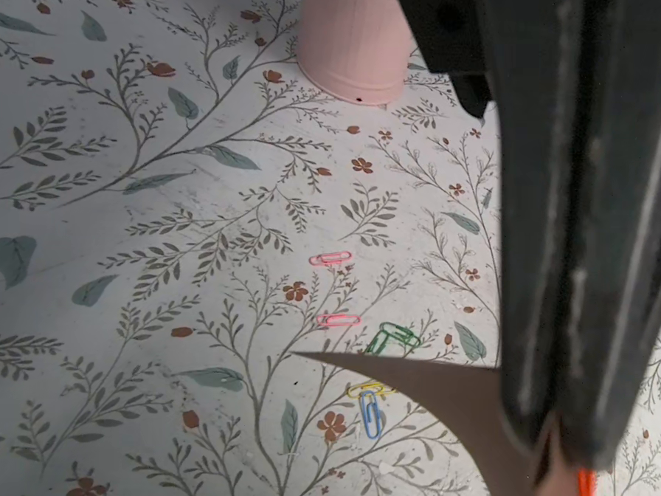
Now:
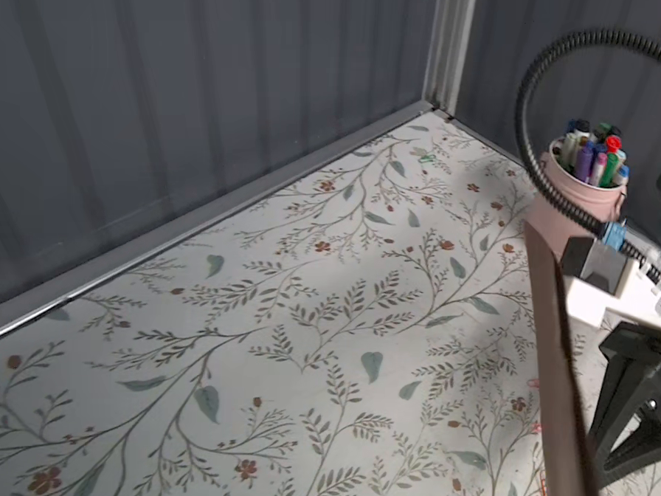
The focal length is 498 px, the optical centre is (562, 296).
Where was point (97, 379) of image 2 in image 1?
out of view
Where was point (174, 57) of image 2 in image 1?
out of view
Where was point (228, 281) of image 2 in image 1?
out of view
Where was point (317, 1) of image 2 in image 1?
out of view
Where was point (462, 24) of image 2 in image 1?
out of view
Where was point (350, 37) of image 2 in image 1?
out of view
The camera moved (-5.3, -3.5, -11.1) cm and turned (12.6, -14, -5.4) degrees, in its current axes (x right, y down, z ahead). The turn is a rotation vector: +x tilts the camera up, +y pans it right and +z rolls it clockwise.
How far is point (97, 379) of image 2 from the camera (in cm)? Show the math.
Same point in image 1: out of view, so can't triangulate
Estimated depth: about 35.6 cm
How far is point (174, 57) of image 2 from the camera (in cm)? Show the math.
Same point in image 1: out of view, so can't triangulate
Estimated depth: about 41.2 cm
